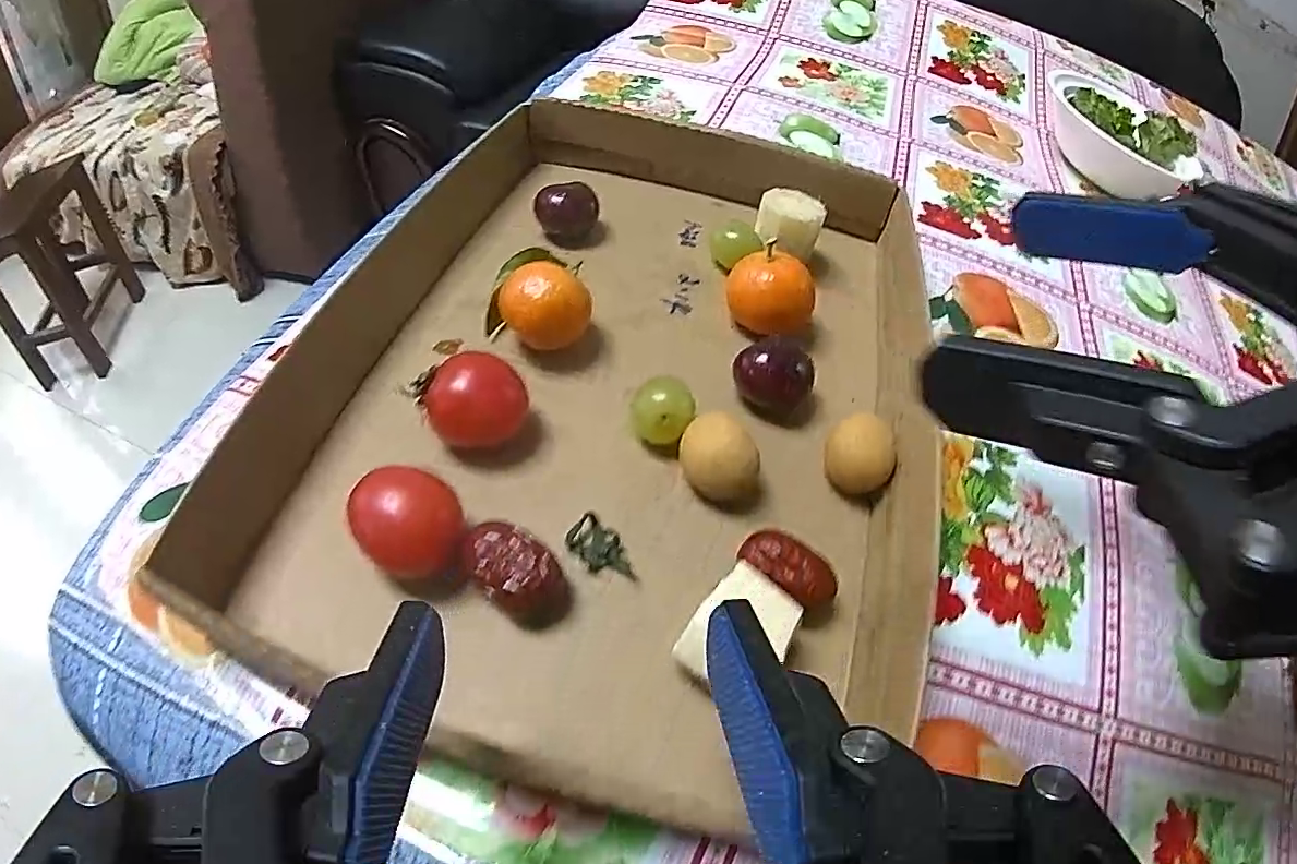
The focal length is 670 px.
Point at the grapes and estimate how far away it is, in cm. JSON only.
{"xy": [662, 410], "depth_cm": 21.5}
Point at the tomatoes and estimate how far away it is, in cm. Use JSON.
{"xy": [403, 519], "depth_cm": 17.9}
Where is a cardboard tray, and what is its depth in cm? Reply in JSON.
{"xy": [379, 274], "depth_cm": 24.9}
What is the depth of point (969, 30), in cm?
45.2
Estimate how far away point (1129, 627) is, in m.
0.182
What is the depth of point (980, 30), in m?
0.450
